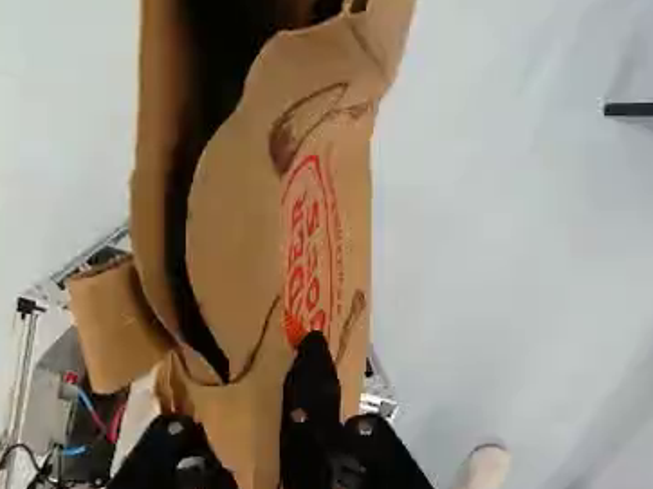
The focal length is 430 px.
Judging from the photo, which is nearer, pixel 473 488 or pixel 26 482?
pixel 26 482

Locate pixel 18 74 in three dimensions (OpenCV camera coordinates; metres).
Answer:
(-0.738, -0.409, 0.939)

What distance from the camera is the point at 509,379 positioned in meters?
1.32

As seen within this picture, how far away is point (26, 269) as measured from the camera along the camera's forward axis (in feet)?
3.51

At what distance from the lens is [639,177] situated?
1.17 metres

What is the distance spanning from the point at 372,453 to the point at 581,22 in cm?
121.6

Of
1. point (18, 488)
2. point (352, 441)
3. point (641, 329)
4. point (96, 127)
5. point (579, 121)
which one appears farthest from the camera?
point (641, 329)

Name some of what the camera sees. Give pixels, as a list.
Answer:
- bag [303, 190]

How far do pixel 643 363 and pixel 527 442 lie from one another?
39.8 centimetres

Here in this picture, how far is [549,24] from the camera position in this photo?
1.04 meters

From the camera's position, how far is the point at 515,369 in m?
1.31

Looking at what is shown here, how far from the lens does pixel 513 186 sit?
1.15 metres

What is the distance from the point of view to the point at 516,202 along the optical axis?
116.2cm

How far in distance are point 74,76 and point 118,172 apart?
0.800 ft

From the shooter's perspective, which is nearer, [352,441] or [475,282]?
[352,441]

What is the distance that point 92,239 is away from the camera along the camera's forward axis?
1068mm

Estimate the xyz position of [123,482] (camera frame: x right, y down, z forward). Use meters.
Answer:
(-0.051, 0.060, 0.101)

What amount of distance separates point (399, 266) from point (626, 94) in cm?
66.1
